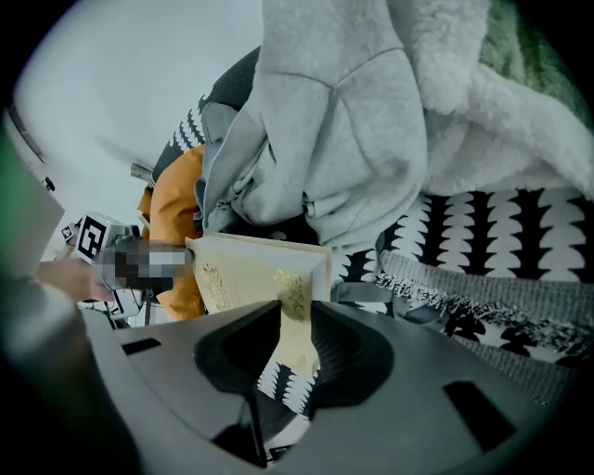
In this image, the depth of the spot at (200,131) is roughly twenty-eight centimetres.
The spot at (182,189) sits twenty-eight centimetres from the camera.
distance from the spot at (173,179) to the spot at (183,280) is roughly twenty-six centimetres
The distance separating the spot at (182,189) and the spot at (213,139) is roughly fourteen centimetres.
